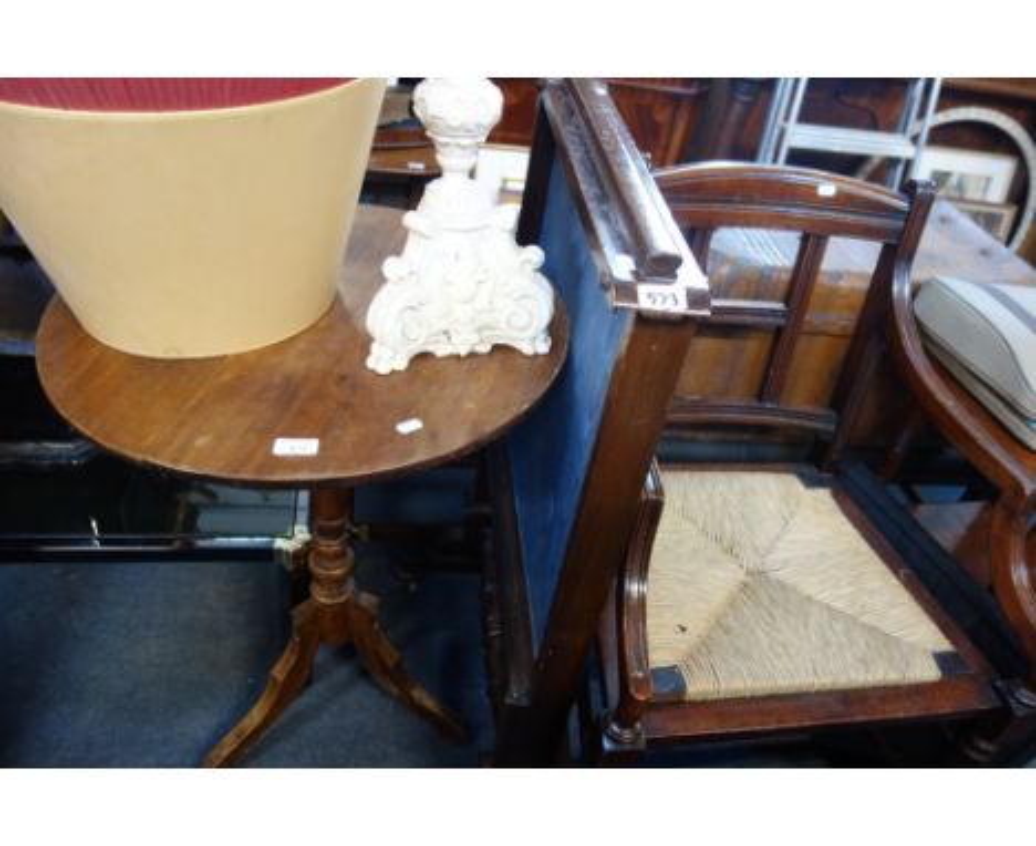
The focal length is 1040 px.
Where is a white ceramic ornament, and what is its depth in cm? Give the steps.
Pixel: (459, 251)
Edges: (454, 353), (463, 80)
Span in pixels = sqrt((463 - 454)^2 + (353 - 80)^2) = 273 px
Real span: about 29.0 cm
Depth = focal length * real span / span in pixels = 1040 * 29.0 / 273 = 110.5 cm
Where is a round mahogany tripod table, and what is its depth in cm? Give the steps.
Pixel: (319, 424)
Edges: (40, 344), (470, 450)
Span in pixels = sqrt((470 - 40)^2 + (450 - 344)^2) = 443 px
Real span: about 45.0 cm
Depth = focal length * real span / span in pixels = 1040 * 45.0 / 443 = 105.6 cm
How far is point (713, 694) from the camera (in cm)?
122.9
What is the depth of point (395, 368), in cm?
111.2
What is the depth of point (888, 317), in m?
1.451
